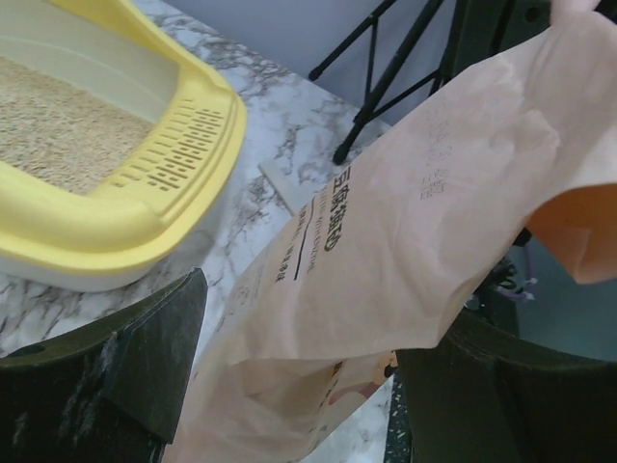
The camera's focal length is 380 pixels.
[request] Which way should the gripper move sideways to get away from the litter box located at (x=99, y=240), left or right?
[reply] right
[request] In the wrist camera image, does the litter box located at (x=99, y=240) need to be moved right or left to be at the bag located at (x=523, y=132)?
[reply] right
[request] The litter box located at (x=99, y=240) remains still. In the picture, must the bag located at (x=523, y=132) travel down or up to get to it?
[reply] down
[request] Relative to the camera, is the bag located at (x=523, y=132) closer or farther than the litter box located at (x=99, y=240)?
[reply] closer
